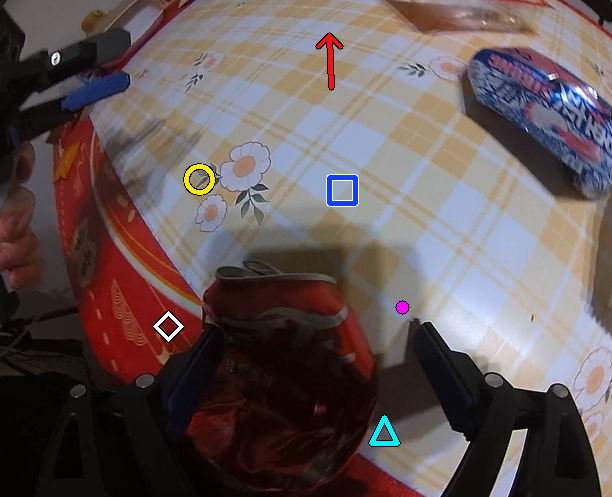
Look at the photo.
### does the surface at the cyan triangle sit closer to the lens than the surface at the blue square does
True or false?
True.

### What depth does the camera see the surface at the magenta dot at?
Roughly 122mm.

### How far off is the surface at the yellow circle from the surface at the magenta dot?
Roughly 163mm.

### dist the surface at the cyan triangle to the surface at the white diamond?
Roughly 155mm.

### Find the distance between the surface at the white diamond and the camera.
Roughly 167mm.

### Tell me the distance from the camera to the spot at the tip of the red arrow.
Roughly 183mm.

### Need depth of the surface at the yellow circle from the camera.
Roughly 185mm.

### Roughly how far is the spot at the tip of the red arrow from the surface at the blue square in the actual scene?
Roughly 165mm.

